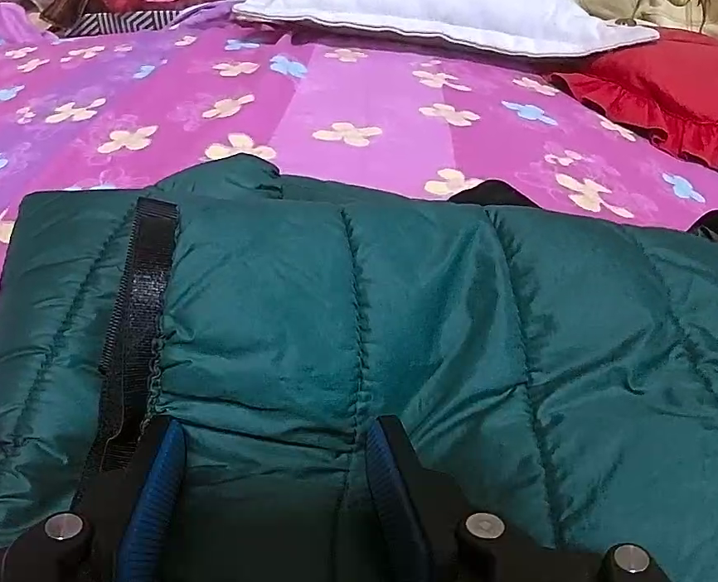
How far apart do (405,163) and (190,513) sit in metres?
0.248

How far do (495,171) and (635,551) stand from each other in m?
0.268

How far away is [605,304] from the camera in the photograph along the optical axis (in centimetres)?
13.5

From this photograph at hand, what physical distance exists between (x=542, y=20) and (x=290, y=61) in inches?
10.45

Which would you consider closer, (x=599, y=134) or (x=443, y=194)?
(x=443, y=194)

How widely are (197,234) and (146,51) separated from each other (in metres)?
0.416

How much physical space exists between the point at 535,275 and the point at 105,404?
0.381ft

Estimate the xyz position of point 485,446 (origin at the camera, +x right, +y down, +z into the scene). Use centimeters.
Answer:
(3.0, 3.5, 11.1)

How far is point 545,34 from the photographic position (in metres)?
0.446

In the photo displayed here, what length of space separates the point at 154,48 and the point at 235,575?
50.1 cm

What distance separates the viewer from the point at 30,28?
0.537m

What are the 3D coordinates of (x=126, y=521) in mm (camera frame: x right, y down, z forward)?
(-36, 37, 70)

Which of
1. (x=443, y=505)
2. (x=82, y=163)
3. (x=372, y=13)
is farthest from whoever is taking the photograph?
(x=372, y=13)

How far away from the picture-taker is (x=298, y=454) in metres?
0.108

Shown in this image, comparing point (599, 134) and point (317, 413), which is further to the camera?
point (599, 134)

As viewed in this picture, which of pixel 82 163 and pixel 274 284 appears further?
pixel 82 163

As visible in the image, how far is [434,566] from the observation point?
6.9cm

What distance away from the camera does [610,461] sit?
0.352ft

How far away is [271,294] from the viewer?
12.0 cm

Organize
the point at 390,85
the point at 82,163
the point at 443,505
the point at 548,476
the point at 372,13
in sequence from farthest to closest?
1. the point at 372,13
2. the point at 390,85
3. the point at 82,163
4. the point at 548,476
5. the point at 443,505

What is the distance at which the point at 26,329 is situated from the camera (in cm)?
11.7

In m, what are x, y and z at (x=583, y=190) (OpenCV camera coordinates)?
(0.147, -0.064, 0.304)

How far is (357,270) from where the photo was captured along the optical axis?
0.128 meters
